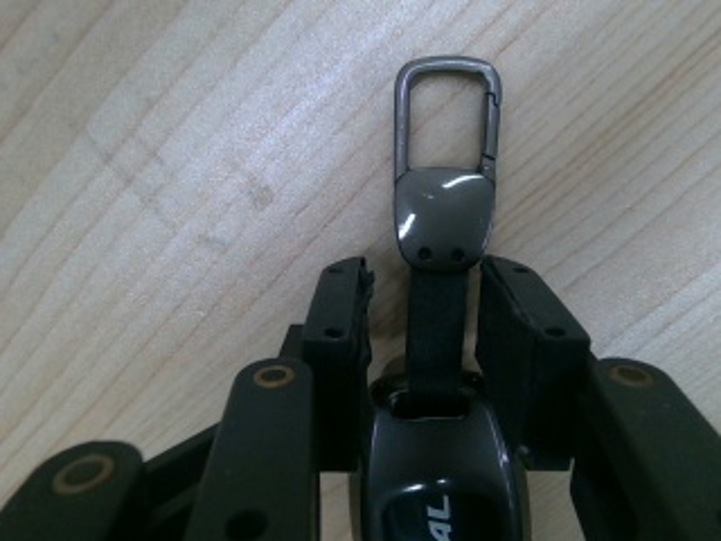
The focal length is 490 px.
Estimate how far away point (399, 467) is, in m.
0.085
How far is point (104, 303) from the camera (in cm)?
11.8
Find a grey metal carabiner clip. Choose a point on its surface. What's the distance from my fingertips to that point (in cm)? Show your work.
Where the fingertips would meet: pixel (416, 303), depth ≈ 11.4 cm
Grey metal carabiner clip: pixel (442, 194), depth ≈ 9.8 cm
Forward = object depth - fingertip depth = 9.8 - 11.4 = -1.6 cm
Right of the fingertips ≈ 0.4 cm
Down from the fingertips ≈ -2.3 cm
Distance = √(forward² + right² + down²) = √((-1.6)² + 0.4² + (-2.3)²) = 2.8 cm
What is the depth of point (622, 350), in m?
0.115
